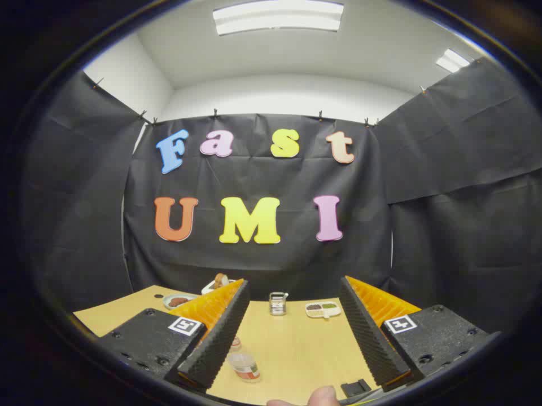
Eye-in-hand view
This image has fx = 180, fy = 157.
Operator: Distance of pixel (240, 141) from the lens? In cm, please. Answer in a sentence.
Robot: The z-distance from the camera to pixel (240, 141) is 125.0 cm.
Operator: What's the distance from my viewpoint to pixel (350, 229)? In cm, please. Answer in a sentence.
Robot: The range from the camera to pixel (350, 229) is 102.3 cm.
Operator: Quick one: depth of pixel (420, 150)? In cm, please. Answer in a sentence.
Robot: The distance from the camera to pixel (420, 150) is 76.8 cm.
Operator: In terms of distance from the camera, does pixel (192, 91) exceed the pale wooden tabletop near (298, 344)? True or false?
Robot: True.
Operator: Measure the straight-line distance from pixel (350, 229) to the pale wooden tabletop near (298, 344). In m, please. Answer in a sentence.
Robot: distance from pixel (350, 229) to the pale wooden tabletop near (298, 344) is roughly 0.798 m
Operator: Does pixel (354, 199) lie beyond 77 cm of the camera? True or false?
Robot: True.
